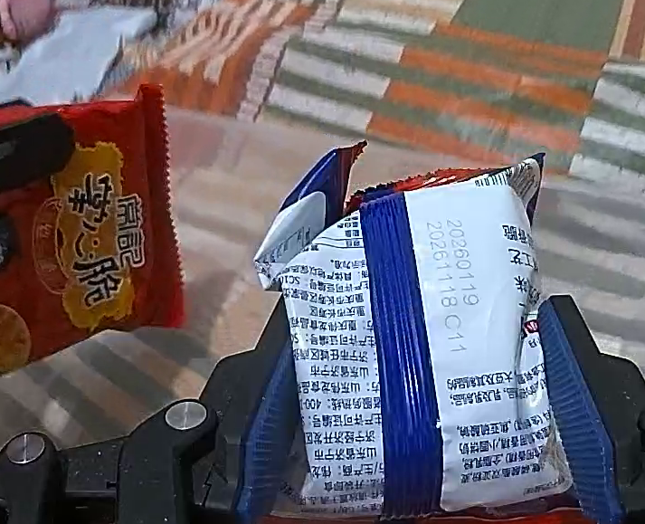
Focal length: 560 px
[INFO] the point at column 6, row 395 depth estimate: 24.3 centimeters
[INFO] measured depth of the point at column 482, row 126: 29.5 centimeters
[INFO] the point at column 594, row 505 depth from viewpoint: 7.0 centimeters
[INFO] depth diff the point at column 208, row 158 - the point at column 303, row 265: 21.6 centimeters
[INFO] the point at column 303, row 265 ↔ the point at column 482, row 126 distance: 21.7 centimeters
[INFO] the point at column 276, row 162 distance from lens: 32.1 centimeters
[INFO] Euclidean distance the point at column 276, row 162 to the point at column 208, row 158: 4.4 centimeters
